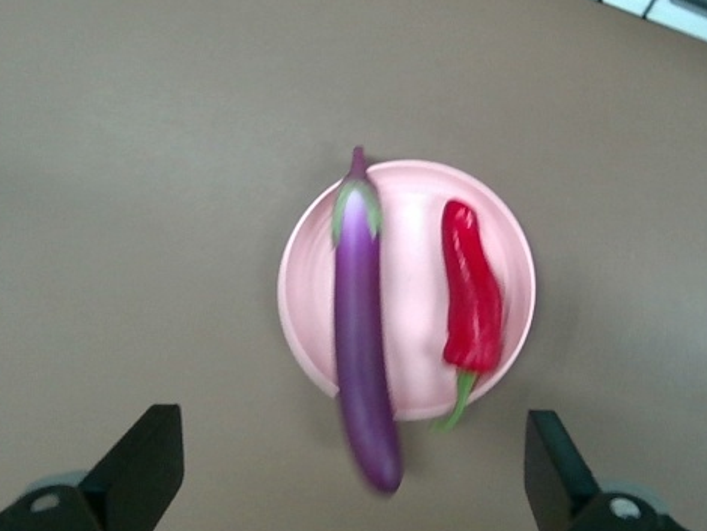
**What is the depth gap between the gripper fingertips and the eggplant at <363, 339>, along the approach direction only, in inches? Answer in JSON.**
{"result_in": 10}

